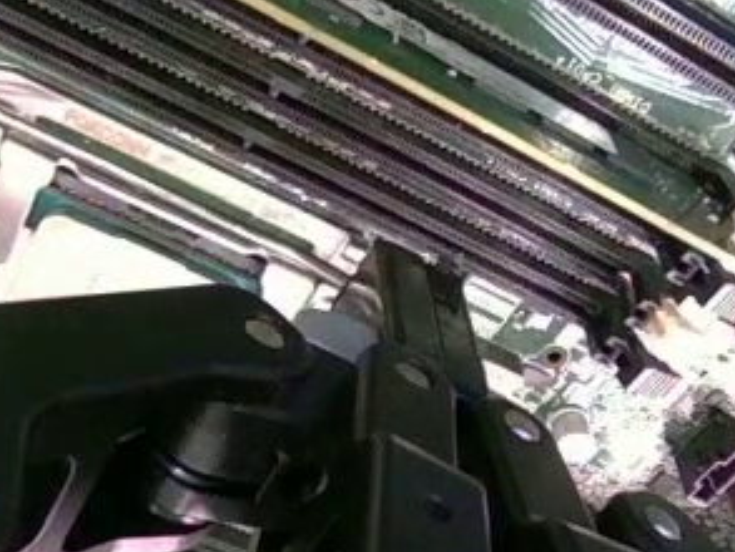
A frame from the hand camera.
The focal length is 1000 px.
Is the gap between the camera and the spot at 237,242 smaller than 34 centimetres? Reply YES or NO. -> YES
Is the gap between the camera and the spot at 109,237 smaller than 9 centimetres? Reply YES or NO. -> NO
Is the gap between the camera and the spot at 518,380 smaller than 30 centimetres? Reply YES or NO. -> YES
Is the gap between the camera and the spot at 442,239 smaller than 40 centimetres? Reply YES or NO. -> YES
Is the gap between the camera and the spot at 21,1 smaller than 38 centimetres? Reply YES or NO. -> YES
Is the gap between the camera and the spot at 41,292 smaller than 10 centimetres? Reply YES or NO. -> NO
